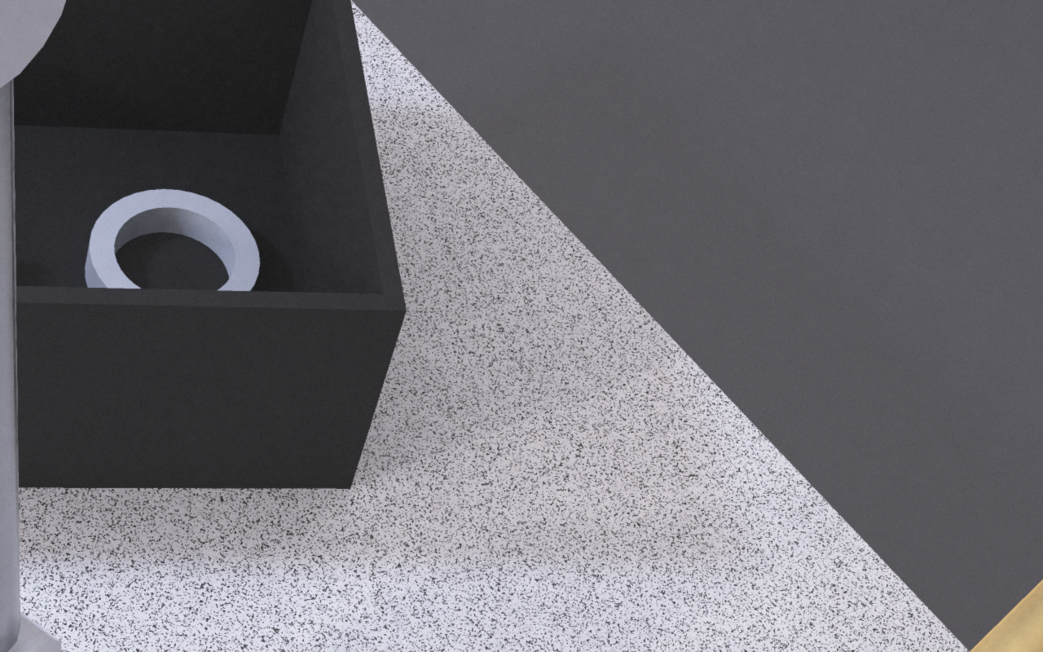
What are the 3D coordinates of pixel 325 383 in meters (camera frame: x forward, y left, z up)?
(1.656, 0.113, -0.033)

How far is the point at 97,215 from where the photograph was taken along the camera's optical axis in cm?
183.1

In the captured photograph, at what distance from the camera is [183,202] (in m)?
1.822

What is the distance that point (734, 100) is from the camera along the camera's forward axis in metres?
3.054

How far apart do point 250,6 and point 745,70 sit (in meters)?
1.340

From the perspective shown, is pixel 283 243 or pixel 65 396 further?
pixel 283 243

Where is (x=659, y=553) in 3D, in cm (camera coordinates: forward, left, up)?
(176.5, -8.5, -14.0)

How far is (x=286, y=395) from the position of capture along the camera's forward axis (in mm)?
1659

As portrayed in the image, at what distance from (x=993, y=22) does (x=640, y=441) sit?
5.066 feet

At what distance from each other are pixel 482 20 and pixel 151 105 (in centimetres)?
120.3

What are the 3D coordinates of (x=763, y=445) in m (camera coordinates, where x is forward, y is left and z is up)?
(1.841, -0.155, -0.076)

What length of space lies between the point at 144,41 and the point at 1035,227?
1445mm

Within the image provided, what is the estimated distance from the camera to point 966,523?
108.30 inches

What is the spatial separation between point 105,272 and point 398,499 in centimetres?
23.0

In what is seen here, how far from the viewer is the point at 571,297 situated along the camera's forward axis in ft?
6.183

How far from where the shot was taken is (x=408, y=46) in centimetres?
299.1

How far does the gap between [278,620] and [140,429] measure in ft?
0.447

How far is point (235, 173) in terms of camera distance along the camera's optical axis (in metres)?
1.882

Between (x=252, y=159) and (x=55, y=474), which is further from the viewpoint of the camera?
(x=252, y=159)

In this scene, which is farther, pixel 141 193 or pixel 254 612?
pixel 141 193

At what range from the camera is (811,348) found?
2.850m
